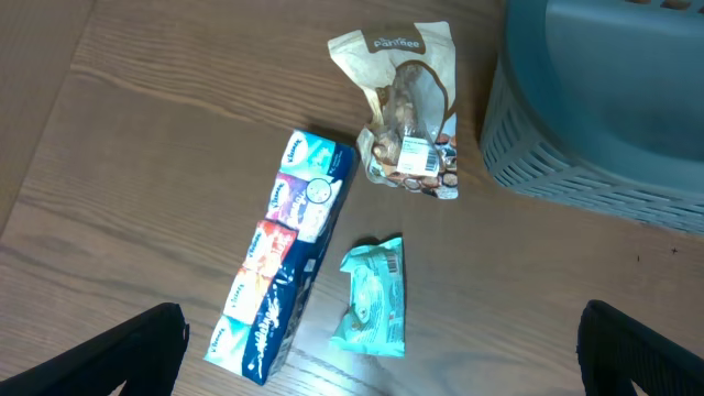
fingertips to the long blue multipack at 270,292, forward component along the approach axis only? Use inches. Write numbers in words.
Eight inches

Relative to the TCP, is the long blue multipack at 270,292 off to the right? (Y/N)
N

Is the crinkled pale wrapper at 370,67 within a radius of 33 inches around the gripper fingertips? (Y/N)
Y

